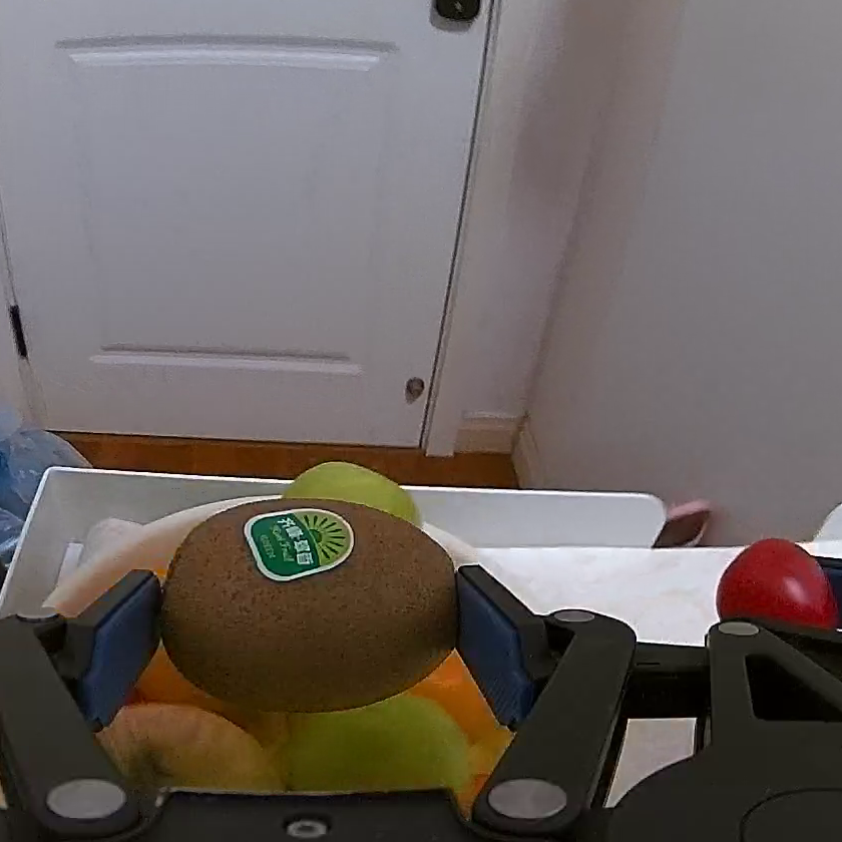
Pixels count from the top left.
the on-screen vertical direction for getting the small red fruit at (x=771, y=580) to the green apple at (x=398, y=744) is down
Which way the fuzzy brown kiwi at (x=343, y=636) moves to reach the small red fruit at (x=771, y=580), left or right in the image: right.
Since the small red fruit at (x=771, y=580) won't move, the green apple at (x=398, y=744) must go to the right in the image to meet it.
